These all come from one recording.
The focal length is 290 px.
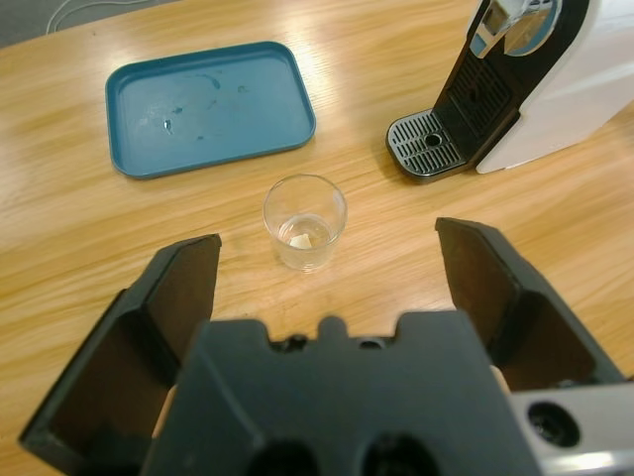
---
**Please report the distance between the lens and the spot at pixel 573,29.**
Maybe 19.1 centimeters.

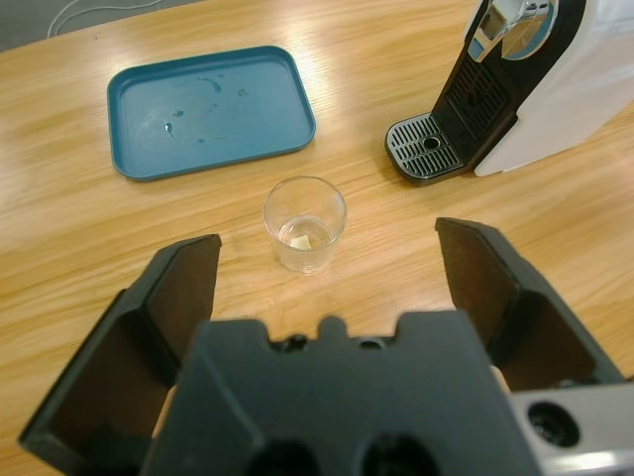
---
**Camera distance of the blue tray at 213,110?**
Close to 37.3 centimeters.

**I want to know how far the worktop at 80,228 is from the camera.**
I'd say 31.7 centimeters.

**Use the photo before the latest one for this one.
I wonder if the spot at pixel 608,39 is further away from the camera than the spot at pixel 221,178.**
No.

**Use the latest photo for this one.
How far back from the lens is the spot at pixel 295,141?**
The spot at pixel 295,141 sits about 36.7 centimeters away.

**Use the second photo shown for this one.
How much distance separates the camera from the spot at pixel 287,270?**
Estimated at 31.8 centimeters.

